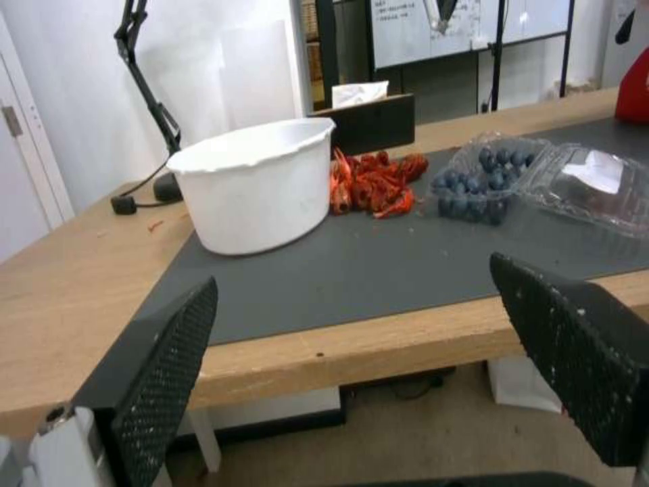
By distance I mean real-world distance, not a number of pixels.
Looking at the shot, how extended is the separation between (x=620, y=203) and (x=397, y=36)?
2.411m

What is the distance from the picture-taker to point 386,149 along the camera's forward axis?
702mm

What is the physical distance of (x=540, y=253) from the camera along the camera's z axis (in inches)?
12.10

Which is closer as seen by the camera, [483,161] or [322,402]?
[483,161]

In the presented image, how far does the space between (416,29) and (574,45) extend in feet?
4.279

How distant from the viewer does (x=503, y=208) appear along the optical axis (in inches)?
14.22

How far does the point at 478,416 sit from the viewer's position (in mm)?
1116

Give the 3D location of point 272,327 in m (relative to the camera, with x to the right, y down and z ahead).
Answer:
(-0.044, 0.052, 0.290)

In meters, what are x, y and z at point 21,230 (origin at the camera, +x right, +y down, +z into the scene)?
(-0.588, -0.025, 0.633)

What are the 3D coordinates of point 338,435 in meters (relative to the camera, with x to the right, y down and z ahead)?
(0.056, 0.499, 1.159)

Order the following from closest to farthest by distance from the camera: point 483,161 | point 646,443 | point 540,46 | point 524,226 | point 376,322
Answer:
point 646,443, point 376,322, point 524,226, point 483,161, point 540,46

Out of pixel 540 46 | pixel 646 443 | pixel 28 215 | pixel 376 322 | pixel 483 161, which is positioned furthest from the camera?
pixel 540 46

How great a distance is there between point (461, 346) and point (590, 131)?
0.527 m

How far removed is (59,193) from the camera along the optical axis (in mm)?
712

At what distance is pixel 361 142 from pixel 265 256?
37.1 cm

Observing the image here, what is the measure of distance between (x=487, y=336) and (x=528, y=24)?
273.1 centimetres

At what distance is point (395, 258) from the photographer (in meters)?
0.346

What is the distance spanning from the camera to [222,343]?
28.4cm

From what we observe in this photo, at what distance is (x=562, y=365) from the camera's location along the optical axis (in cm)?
8.9

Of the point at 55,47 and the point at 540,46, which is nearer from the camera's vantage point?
the point at 55,47

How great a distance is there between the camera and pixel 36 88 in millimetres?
771

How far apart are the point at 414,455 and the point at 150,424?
114.2cm

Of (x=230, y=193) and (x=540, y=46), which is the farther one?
(x=540, y=46)
